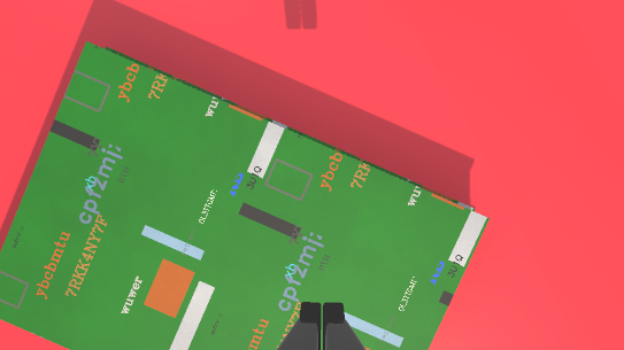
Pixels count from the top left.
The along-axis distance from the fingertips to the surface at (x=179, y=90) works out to 6.7 centimeters.
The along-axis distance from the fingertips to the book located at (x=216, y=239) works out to 6.7 centimeters.
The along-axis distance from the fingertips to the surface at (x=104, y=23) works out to 8.8 centimeters.
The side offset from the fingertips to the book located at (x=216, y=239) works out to 5.2 centimeters to the left.
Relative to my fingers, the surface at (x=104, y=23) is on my left.
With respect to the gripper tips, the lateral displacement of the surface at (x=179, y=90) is 7.0 centimeters to the left.
